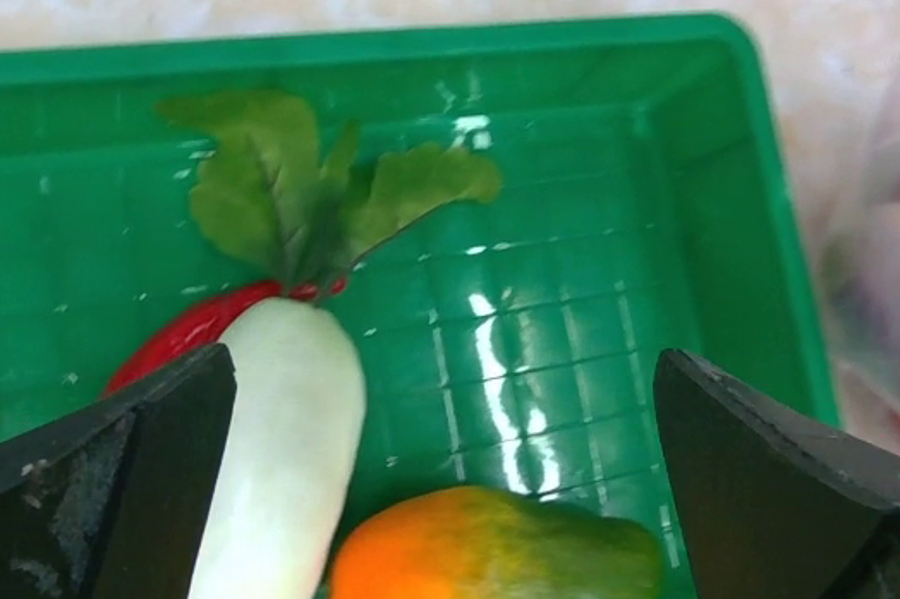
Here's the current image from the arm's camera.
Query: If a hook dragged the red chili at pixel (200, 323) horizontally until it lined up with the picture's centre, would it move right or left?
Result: right
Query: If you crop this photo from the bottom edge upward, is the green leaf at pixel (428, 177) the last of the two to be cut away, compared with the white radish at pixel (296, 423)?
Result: yes
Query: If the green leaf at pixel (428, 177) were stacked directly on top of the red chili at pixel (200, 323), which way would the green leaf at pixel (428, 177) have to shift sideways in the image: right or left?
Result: left
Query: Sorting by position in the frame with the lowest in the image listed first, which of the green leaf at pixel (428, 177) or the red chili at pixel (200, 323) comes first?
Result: the red chili
